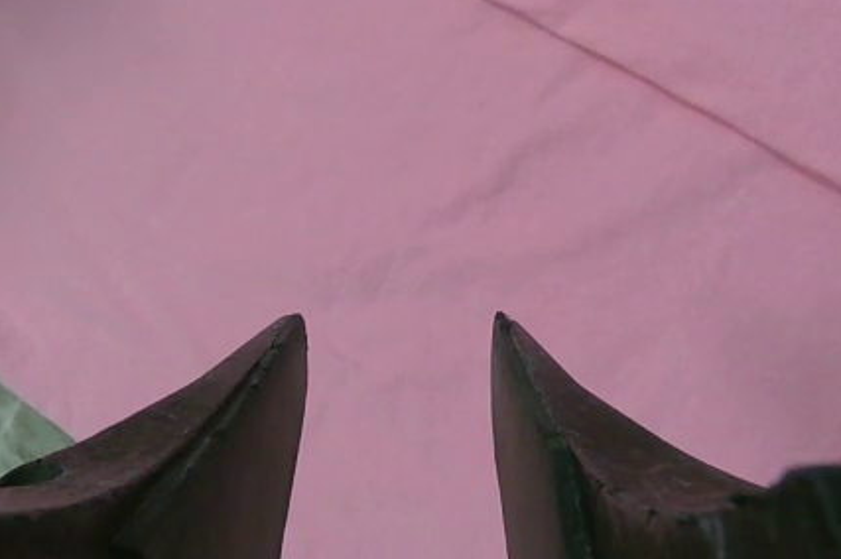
Question: How far off is the pink cloth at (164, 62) from whoever took this picture?
Answer: 38 cm

Question: Looking at the image, how far left or right of the fingertips is the pink cloth?
Answer: 12 cm to the left

